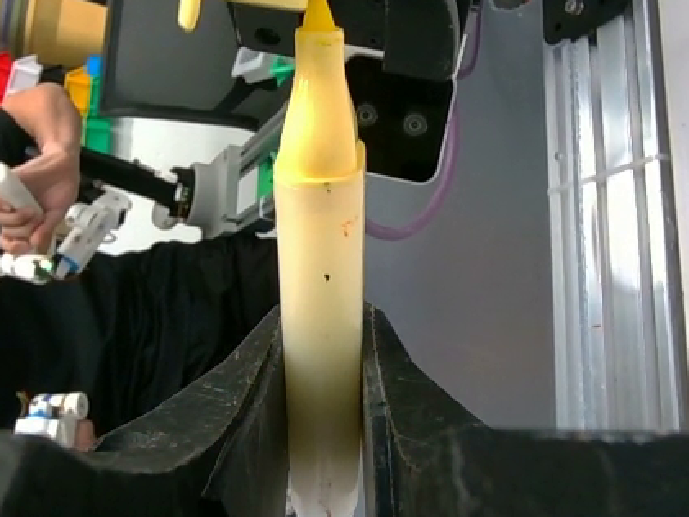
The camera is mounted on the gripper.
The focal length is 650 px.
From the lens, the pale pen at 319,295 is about 0.11 meters away.
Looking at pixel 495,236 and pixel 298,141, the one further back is pixel 495,236.
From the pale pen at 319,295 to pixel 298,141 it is 0.03 meters.
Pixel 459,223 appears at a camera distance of 0.55 meters.
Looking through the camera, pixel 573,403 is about 0.42 meters away.
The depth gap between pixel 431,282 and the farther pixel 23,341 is 0.38 meters.
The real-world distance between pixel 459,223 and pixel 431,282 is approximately 0.06 meters.
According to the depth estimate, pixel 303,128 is 0.10 meters from the camera.
